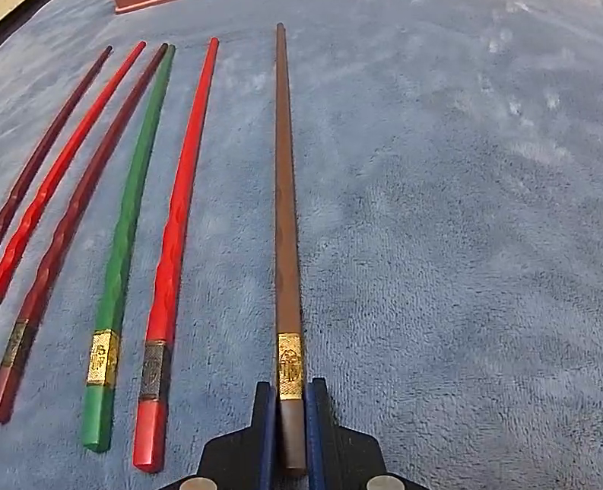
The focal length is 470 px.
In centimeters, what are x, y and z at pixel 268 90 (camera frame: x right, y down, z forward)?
(-1.6, -7.4, 21.7)

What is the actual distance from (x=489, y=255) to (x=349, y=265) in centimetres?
4.4

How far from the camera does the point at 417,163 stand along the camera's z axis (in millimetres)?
168

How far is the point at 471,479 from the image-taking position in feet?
0.326

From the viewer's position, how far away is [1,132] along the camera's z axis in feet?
0.883

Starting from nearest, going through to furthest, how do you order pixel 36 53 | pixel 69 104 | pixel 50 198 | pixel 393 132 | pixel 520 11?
pixel 393 132 → pixel 50 198 → pixel 520 11 → pixel 69 104 → pixel 36 53

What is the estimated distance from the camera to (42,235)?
0.189 m

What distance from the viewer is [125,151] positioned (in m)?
0.213

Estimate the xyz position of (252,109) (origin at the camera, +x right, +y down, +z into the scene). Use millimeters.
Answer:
(-22, -62, 210)

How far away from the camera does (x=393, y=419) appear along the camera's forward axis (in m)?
0.114

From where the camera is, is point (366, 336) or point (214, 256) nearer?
point (366, 336)

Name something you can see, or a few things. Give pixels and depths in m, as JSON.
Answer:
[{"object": "brown chopstick", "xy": [286, 226], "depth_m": 0.160}]

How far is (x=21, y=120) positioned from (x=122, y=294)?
200 millimetres

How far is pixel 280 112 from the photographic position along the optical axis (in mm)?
203

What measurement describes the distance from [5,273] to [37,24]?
1.352 ft

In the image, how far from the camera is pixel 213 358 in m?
0.136

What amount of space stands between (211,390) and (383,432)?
0.050 metres

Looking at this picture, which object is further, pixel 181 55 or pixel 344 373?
pixel 181 55
